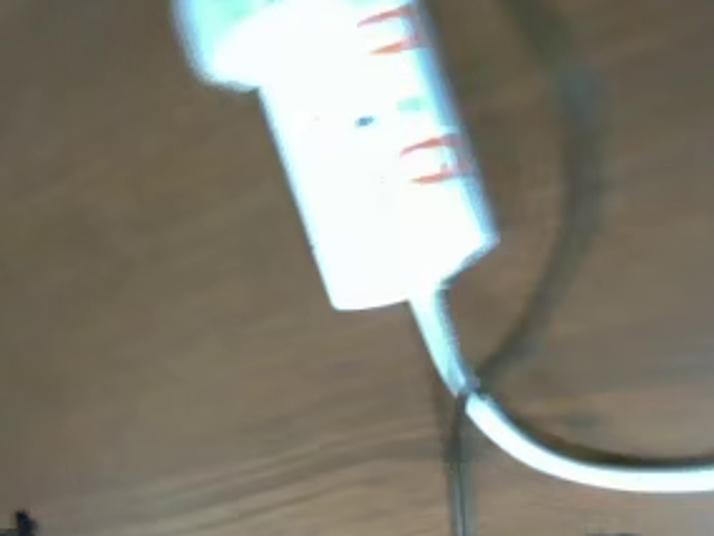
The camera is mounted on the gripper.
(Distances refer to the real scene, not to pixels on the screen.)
Let me check the distance from the spot at column 129, row 313 to the spot at column 418, row 8. Answer in a sentence.
They're about 19.5 cm apart.

What depth would a depth sensor at the camera report for the spot at column 418, row 8? Answer in a sentence.
Its depth is about 34.4 cm.

Estimate the camera's range to the spot at column 129, row 313. Tell me briefly.
39.2 cm from the camera.

